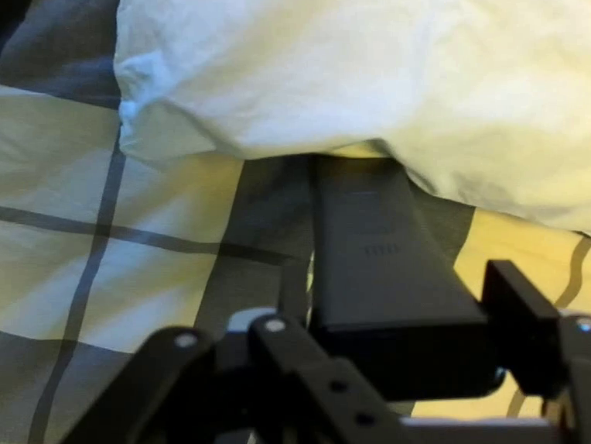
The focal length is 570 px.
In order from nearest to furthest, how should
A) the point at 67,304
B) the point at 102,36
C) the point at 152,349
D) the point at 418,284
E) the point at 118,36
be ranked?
the point at 152,349
the point at 418,284
the point at 118,36
the point at 102,36
the point at 67,304

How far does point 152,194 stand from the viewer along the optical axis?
0.36m

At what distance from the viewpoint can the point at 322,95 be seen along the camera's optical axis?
0.936 feet

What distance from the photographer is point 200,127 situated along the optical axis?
30.3cm

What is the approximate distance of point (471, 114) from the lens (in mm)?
286

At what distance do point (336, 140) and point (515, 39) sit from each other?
9.9 cm

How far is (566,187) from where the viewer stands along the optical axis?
317 mm

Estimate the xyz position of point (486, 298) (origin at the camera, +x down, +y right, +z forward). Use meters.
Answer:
(0.022, 0.055, 0.162)

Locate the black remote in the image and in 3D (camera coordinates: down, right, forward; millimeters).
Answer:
(381, 266), at (13, 26, 172)

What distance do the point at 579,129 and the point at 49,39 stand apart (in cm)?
30.1

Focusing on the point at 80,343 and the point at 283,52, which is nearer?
the point at 283,52

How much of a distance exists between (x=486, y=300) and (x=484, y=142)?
0.15m

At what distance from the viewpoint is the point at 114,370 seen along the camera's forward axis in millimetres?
374

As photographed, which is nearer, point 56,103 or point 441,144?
point 441,144

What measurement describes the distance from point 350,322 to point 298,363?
36mm

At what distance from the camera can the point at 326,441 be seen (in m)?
0.09

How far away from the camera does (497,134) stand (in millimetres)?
292

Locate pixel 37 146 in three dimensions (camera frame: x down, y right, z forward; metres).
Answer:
(-0.047, -0.159, 0.349)
